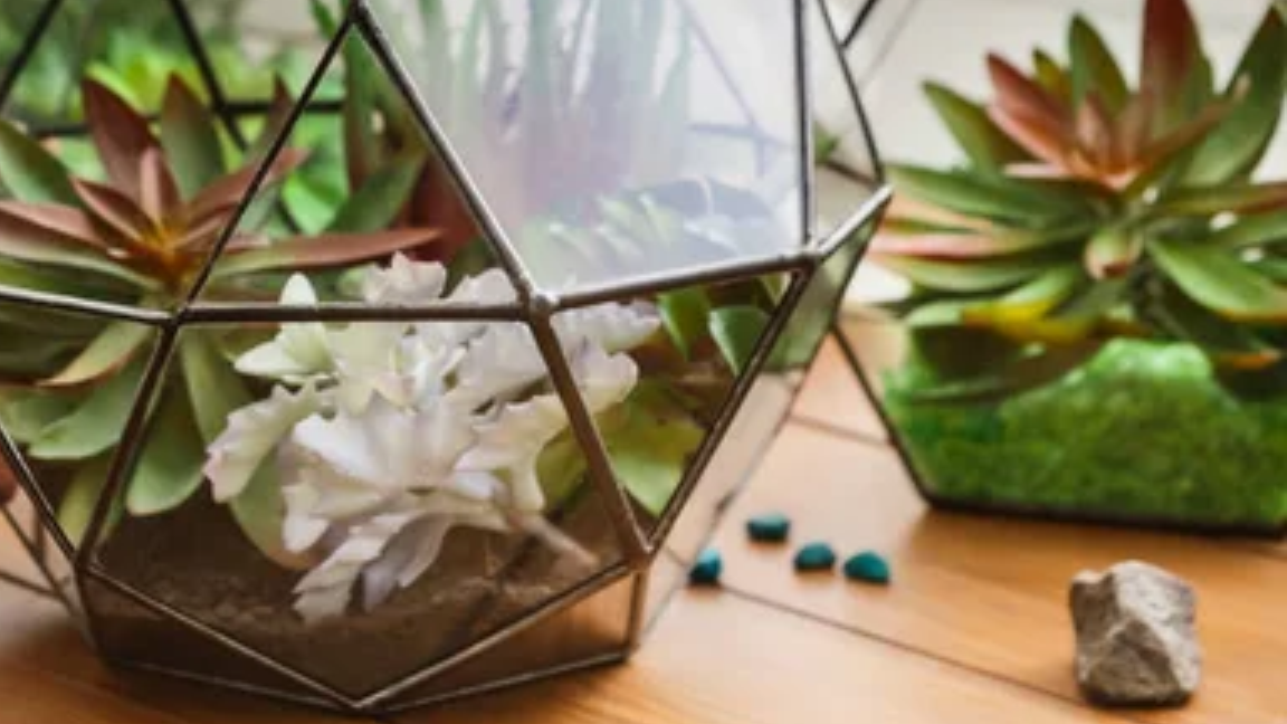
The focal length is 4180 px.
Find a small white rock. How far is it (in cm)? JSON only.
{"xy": [1134, 635], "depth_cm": 100.0}
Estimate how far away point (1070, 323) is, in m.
1.106
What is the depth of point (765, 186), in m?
0.990
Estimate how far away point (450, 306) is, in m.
0.914
